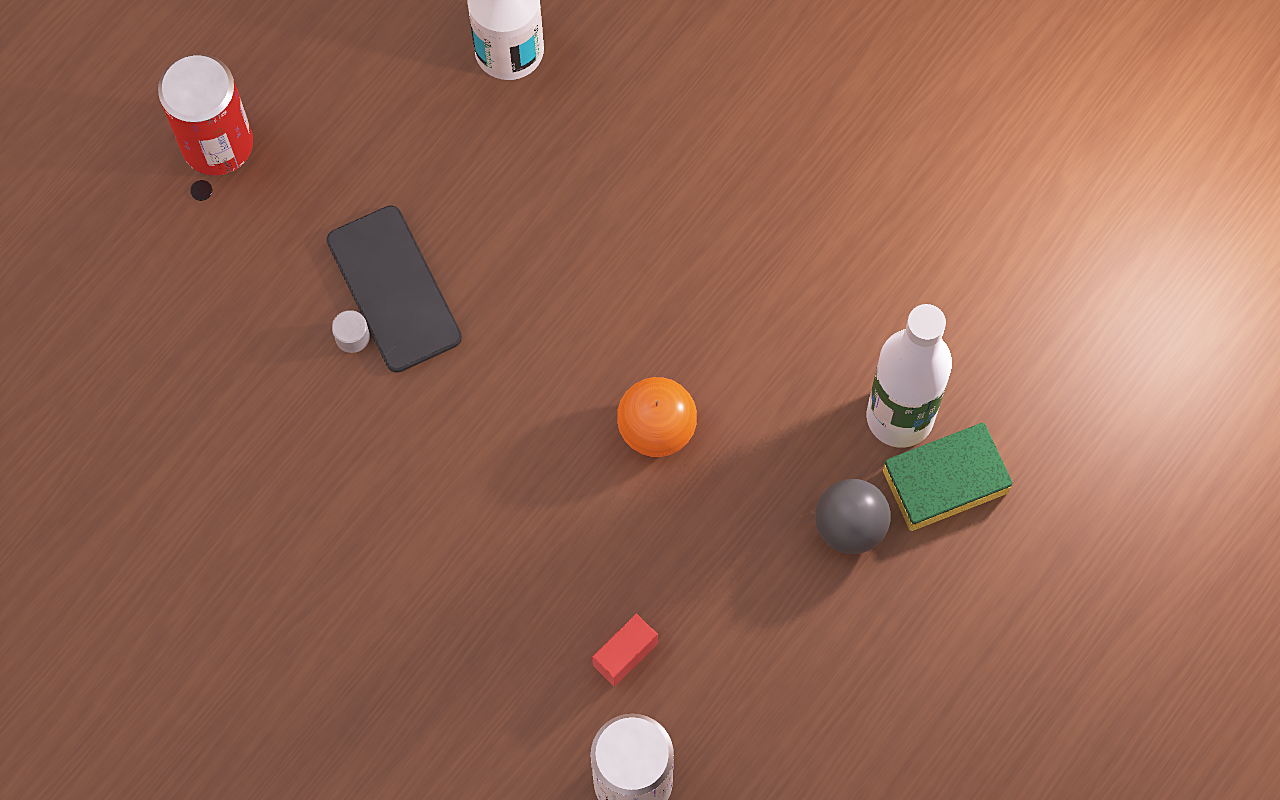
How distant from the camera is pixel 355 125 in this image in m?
2.354

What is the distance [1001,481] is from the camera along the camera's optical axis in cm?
221.0

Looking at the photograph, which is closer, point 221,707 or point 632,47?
point 221,707

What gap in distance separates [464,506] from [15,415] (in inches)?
16.00

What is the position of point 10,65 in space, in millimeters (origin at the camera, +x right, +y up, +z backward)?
(-582, 309, -2376)

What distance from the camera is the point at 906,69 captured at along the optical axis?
7.776 feet

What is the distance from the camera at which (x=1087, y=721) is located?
2.170 m

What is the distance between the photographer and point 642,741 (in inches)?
80.42

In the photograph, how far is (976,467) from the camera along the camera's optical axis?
221.5 cm

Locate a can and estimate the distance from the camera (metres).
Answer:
(632, 759), 2.038 metres

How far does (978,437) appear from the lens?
222.4cm

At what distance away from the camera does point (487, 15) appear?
2272mm

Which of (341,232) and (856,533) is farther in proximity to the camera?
(341,232)

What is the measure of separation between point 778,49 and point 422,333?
0.428 m

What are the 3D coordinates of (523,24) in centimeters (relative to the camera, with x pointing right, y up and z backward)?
(-10.3, 33.3, -227.9)

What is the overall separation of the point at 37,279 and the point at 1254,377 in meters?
1.087

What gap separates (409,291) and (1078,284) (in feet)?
1.961
